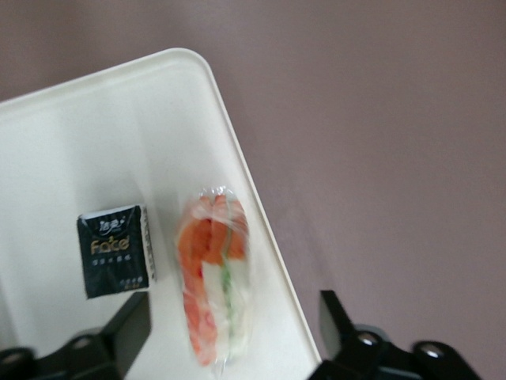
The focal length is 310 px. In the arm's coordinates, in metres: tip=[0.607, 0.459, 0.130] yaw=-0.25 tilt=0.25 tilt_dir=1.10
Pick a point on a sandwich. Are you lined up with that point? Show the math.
Sandwich: pixel (213, 276)
Going straight down, the gripper lands at: (238, 277)
Error right in the picture ~ -0.017 m
Error up in the picture ~ 0.002 m
Picture right, in the arm's axes = (cos(yaw), sin(yaw)) = (cos(-0.25), sin(-0.25)) = (0.969, -0.247)
Picture up, in the arm's axes = (-sin(yaw), cos(yaw)) = (0.247, 0.969)
Move = error right * picture right + error up * picture up = -0.017 * (0.969, -0.247) + 0.002 * (0.247, 0.969) = (-0.016, 0.006) m
New position = tip + move = (0.607, 0.459) + (-0.016, 0.006) = (0.591, 0.465) m
Distance to move = sqrt((-0.016)**2 + 0.006**2) = 0.017 m
Lined up (within 0.02 m)? 0.017 < 0.02, so yes
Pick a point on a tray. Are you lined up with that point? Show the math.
Tray: pixel (78, 142)
Going straight down, the gripper lands at: (238, 277)
Error right in the picture ~ -0.158 m
Error up in the picture ~ 0.120 m
Picture right, in the arm's axes = (cos(yaw), sin(yaw)) = (cos(-0.25), sin(-0.25)) = (0.969, -0.247)
Picture up, in the arm's axes = (-sin(yaw), cos(yaw)) = (0.247, 0.969)
Move = error right * picture right + error up * picture up = -0.158 * (0.969, -0.247) + 0.120 * (0.247, 0.969) = (-0.123, 0.155) m
New position = tip + move = (0.607, 0.459) + (-0.123, 0.155) = (0.484, 0.614) m
Distance to move = sqrt((-0.123)**2 + 0.155**2) = 0.198 m
Lined up (within 0.02 m)? 0.198 >= 0.02, so no
